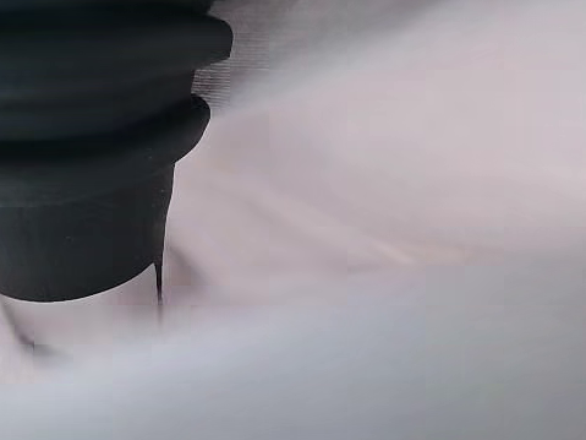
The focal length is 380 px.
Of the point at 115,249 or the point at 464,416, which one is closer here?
the point at 115,249

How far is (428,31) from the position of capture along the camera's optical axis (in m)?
0.09

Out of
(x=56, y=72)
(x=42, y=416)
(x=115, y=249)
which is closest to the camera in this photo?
(x=56, y=72)

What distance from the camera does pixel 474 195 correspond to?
0.324 ft

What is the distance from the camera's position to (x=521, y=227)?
10.1cm

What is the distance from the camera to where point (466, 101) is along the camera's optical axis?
0.10 metres

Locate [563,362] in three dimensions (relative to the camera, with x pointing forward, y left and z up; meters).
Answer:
(0.100, -0.065, -0.034)

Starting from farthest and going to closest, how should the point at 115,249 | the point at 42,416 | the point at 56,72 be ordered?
1. the point at 42,416
2. the point at 115,249
3. the point at 56,72

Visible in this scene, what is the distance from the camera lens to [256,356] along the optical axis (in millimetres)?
102

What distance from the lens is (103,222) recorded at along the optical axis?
6.1 centimetres

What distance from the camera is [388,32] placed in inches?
3.38

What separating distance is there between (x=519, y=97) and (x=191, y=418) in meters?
0.11

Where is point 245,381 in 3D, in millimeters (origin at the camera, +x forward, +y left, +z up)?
(99, 12, -42)

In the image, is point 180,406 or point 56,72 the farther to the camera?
point 180,406

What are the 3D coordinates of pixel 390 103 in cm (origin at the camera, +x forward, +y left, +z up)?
(9.7, -2.3, 2.8)

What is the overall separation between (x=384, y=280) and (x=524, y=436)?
0.146ft

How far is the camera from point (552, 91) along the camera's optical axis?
0.09 metres

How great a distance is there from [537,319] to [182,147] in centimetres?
9.8

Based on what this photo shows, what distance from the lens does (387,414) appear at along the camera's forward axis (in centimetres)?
9.6

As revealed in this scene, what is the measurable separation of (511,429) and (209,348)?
0.239 feet

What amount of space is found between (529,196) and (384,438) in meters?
0.07

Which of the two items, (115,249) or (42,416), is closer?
(115,249)
